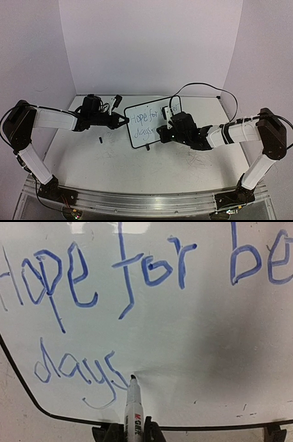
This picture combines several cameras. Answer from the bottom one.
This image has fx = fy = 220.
> Which of these is closer to the viewer: the whiteboard at pixel 240,353 or pixel 165,271?
pixel 165,271
> Which of these is closer to the viewer: pixel 22,411 or pixel 53,245?
pixel 53,245
> Which of these is closer to the viewer: pixel 247,437 or pixel 220,326?
pixel 220,326
> Depth reading at pixel 99,385?
16.4 cm
> Checking: how far is pixel 70,395 from my camera right now?
17.8 cm
> Could you work out the distance between pixel 165,271 and the whiteboard at pixel 240,353?
6.8 cm
